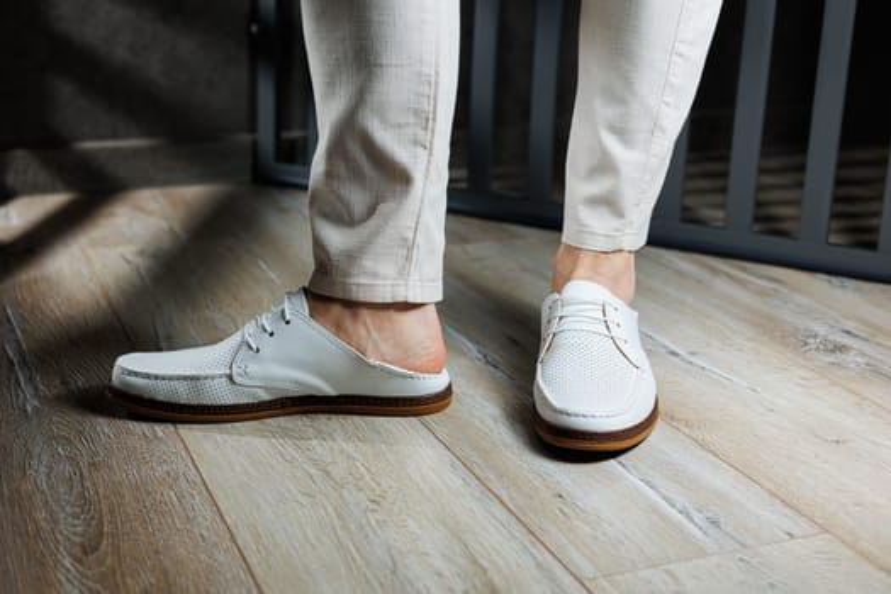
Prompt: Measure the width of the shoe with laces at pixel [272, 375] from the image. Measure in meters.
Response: 0.09 meters

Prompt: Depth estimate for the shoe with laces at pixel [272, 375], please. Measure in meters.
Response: 1.53 meters

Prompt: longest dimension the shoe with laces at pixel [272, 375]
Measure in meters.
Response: 0.29 meters

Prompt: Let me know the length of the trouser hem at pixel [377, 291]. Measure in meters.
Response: 0.11 meters

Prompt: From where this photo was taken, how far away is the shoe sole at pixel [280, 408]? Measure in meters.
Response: 1.55 meters

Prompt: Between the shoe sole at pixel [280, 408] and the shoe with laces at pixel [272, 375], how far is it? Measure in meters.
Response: 0.04 meters

